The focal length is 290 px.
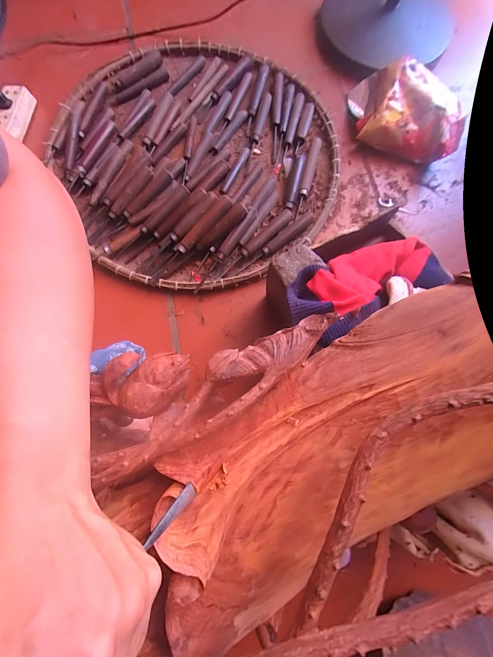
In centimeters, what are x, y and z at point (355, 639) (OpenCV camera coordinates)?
(5.8, 16.5, 15.4)

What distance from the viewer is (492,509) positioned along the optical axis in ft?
0.93

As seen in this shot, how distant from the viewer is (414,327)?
0.651 ft

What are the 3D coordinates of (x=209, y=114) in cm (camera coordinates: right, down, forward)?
(-7.2, -42.0, 57.0)

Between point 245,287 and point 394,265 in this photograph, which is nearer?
point 394,265

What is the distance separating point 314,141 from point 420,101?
17.9 centimetres

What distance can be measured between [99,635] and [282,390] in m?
0.16

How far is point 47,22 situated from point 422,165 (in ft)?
2.86

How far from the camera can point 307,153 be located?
53.8 cm

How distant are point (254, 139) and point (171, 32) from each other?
11.88 inches

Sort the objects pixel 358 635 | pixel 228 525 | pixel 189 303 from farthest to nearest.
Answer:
pixel 189 303, pixel 228 525, pixel 358 635

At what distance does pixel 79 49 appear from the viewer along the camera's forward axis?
1.990 ft

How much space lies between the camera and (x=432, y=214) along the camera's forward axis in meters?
0.52

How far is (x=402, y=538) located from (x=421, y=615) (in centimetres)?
16.9

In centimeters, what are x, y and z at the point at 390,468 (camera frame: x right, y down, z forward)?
(9.3, 9.0, 18.6)

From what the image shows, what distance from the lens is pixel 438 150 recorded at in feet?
1.62

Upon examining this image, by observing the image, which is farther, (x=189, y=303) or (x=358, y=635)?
(x=189, y=303)

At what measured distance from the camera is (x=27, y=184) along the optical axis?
0.19 meters

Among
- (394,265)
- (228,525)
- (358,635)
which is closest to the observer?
(358,635)

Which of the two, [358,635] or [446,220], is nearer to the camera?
[358,635]

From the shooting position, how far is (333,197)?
513 mm

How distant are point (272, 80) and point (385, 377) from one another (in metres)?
0.64

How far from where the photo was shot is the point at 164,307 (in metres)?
0.50
